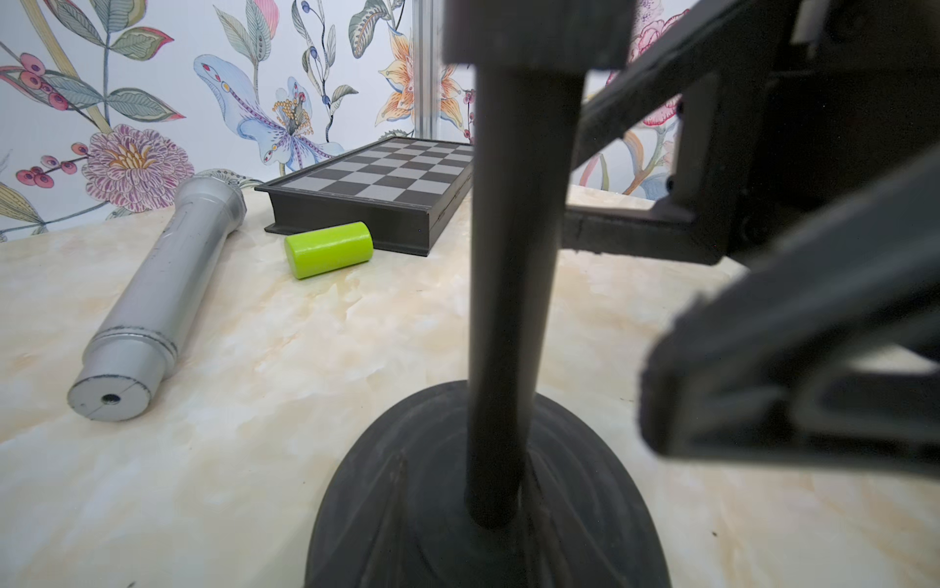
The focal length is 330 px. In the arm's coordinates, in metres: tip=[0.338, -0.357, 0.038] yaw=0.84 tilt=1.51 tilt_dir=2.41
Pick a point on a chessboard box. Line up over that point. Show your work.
Chessboard box: at (406, 225)
Going straight down, the gripper lands at: (459, 540)
Offset right in the image ≈ -0.049 m
Offset up in the image ≈ 0.207 m
Image right, in the arm's axes = (cos(yaw), sin(yaw)) = (cos(0.84), sin(0.84)) = (0.667, 0.745)
Image up, in the arm's axes = (-sin(yaw), cos(yaw)) = (-0.745, 0.667)
Move = offset right × image right + offset up × image up = -0.049 × (0.667, 0.745) + 0.207 × (-0.745, 0.667) = (-0.187, 0.102) m
Goal = tip + move = (0.338, -0.357) + (-0.187, 0.102) = (0.151, -0.255) m
Length of the move = √((-0.187)² + 0.102²) = 0.213 m
Already lined up (within 0.02 m)? 0.213 ≥ 0.02, so no
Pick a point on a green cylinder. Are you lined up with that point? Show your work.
Green cylinder: at (324, 250)
Going straight down, the gripper lands at: (459, 540)
Offset right in the image ≈ -0.100 m
Offset up in the image ≈ 0.159 m
Image right, in the arm's axes = (cos(yaw), sin(yaw)) = (cos(0.84), sin(0.84)) = (0.667, 0.745)
Image up, in the arm's axes = (-sin(yaw), cos(yaw)) = (-0.745, 0.667)
Move = offset right × image right + offset up × image up = -0.100 × (0.667, 0.745) + 0.159 × (-0.745, 0.667) = (-0.185, 0.032) m
Goal = tip + move = (0.338, -0.357) + (-0.185, 0.032) = (0.153, -0.325) m
Length of the move = √((-0.185)² + 0.032²) = 0.188 m
Lined up (within 0.02 m)? 0.188 ≥ 0.02, so no
